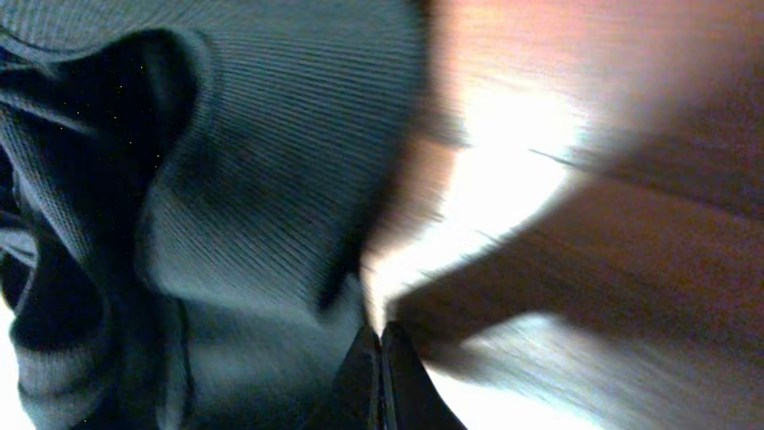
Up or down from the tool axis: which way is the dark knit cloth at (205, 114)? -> Move the gripper up.
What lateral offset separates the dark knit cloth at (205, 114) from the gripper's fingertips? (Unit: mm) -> Looks like 45 millimetres to the left.
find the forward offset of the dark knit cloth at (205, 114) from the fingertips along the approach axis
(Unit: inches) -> The dark knit cloth at (205, 114): 1.2 inches.
